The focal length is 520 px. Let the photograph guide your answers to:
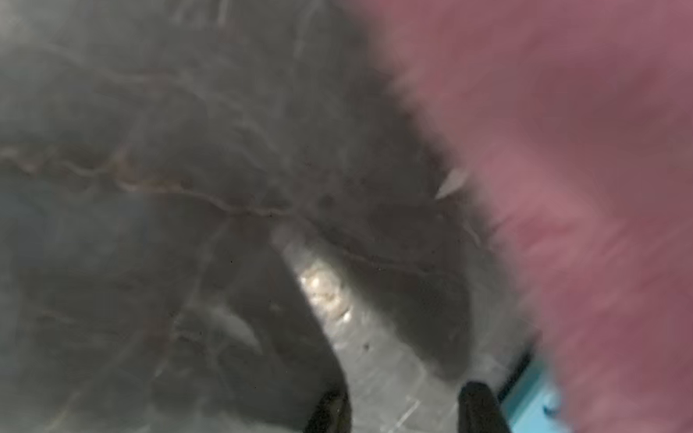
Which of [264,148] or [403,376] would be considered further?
[403,376]

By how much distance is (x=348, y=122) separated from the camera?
70 mm

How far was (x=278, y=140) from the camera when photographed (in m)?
0.070

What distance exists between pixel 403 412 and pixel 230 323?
1.55 inches

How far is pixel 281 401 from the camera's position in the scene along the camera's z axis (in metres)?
0.095

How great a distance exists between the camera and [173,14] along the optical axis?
2.33 inches

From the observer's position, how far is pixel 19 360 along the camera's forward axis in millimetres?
80

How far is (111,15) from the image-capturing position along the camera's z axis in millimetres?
58

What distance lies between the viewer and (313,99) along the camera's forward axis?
0.222 feet

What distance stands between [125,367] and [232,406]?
1.9 centimetres

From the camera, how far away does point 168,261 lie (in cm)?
7.6

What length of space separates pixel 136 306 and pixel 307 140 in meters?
0.033

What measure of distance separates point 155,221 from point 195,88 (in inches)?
0.72

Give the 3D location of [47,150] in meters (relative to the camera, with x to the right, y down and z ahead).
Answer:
(-0.035, -0.008, 0.065)

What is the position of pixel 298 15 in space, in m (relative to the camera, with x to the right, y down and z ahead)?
(-0.006, -0.023, 0.061)

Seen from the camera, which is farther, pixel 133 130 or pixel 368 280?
pixel 368 280

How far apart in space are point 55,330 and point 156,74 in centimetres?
3.8

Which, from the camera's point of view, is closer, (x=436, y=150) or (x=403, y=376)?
(x=436, y=150)

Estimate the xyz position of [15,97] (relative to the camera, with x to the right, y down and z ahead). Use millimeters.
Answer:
(-37, -13, 61)

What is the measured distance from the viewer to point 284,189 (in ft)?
0.242

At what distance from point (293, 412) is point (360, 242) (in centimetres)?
3.4
